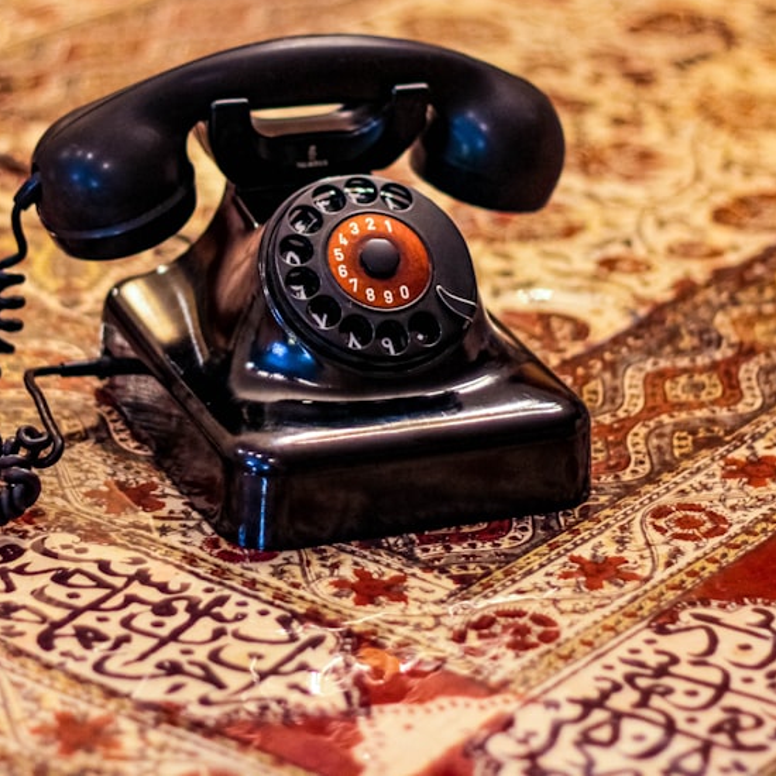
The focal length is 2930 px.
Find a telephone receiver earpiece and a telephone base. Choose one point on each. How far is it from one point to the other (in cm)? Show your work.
Telephone receiver earpiece: at (270, 162), depth ~ 134.5 cm
Telephone base: at (342, 433), depth ~ 124.4 cm
Offset in the image plane ~ 12.4 cm
Depth offset = 134.5 - 124.4 = 10.1 cm
Total distance = sqrt(offset in the image plane**2 + depth offset**2) = sqrt(12.4**2 + 10.1**2) = 16.0 cm
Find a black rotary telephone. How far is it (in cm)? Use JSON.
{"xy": [278, 306], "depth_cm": 127.4}
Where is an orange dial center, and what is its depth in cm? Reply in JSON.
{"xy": [378, 261], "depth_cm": 127.6}
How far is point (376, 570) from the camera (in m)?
1.25
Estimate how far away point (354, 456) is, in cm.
124.4
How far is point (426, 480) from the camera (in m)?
1.27
